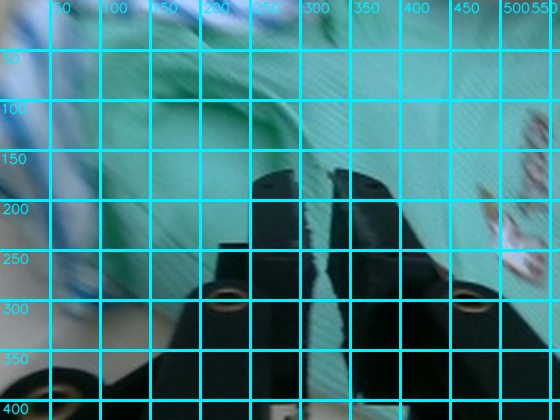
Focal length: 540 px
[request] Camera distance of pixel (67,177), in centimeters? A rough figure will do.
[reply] From where the picture was taken, pixel (67,177) is about 13 cm away.
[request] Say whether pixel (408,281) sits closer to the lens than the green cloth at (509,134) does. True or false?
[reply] true
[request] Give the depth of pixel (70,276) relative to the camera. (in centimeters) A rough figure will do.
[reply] Pixel (70,276) sits 13 cm from the camera.
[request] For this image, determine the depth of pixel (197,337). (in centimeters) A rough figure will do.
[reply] From the lens, pixel (197,337) is about 6 cm away.
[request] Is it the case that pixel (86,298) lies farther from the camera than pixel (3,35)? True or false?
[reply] false
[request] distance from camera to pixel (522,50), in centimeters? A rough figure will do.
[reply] From the viewpoint of this photo, pixel (522,50) is 20 cm away.
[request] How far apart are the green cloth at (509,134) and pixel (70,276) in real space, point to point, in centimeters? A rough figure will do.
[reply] The direct distance between the green cloth at (509,134) and pixel (70,276) works out to 15 cm.
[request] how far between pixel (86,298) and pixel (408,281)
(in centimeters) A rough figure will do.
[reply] The distance of pixel (86,298) from pixel (408,281) is about 9 cm.
